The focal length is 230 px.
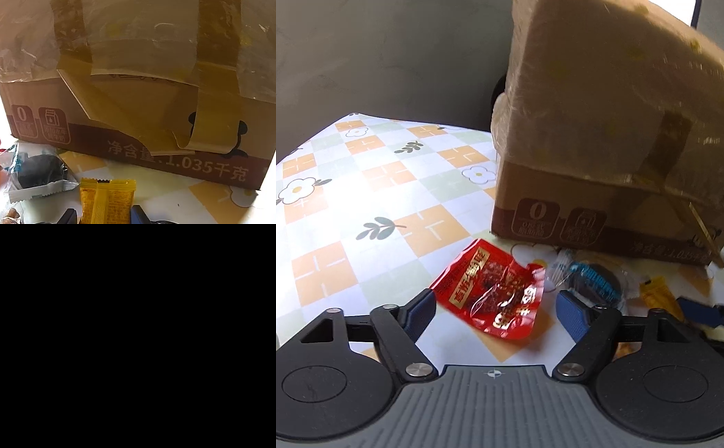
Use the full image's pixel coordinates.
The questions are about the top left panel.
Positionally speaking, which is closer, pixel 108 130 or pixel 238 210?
pixel 238 210

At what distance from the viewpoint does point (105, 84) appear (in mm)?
190

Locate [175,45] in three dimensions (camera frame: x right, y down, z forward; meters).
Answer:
(0.028, -0.048, 0.158)

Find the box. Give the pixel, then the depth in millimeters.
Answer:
(145, 68), 173 millimeters

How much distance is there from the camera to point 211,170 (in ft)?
0.642

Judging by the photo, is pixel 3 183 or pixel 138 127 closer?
pixel 138 127

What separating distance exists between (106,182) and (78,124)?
3.86 inches

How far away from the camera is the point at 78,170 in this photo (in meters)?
0.217

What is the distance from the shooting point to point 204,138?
0.127 m

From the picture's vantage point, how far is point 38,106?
0.750ft

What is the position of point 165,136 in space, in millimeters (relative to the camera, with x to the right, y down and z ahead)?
(16, 14, 137)

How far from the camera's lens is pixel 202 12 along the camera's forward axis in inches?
5.59

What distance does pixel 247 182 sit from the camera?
0.618ft

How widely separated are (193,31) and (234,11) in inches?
1.31

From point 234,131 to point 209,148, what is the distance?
1.9cm

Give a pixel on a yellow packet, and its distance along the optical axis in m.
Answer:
[106,215], 0.123 m

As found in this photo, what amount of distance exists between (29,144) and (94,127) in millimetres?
94

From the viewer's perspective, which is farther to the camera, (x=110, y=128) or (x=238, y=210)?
(x=110, y=128)

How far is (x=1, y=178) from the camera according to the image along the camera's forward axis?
204 mm
